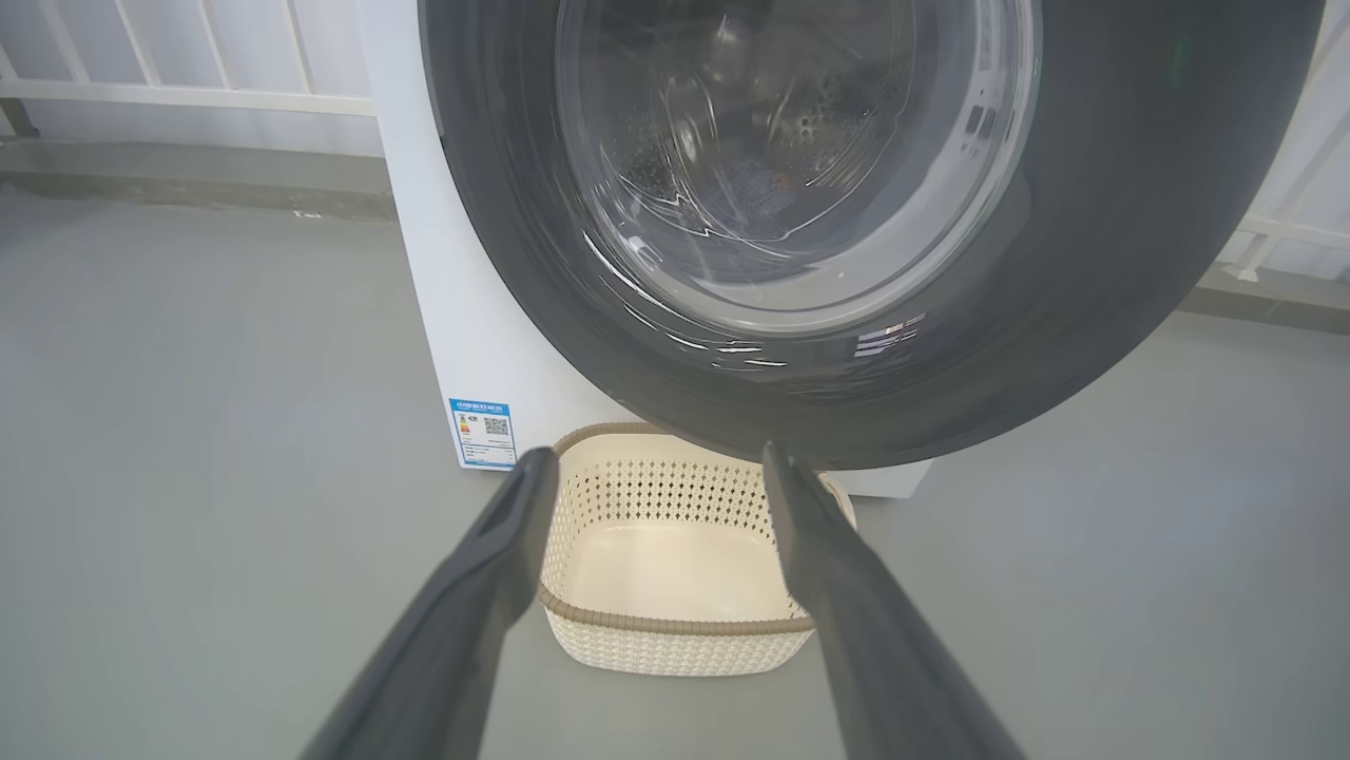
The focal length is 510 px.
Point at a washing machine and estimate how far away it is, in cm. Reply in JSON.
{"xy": [808, 223], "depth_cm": 45.1}
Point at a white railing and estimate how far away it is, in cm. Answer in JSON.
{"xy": [255, 98], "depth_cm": 101.8}
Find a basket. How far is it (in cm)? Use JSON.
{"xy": [662, 592], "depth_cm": 53.9}
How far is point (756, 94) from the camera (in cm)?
40.1
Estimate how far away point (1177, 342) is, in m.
1.136
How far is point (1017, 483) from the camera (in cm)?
71.6
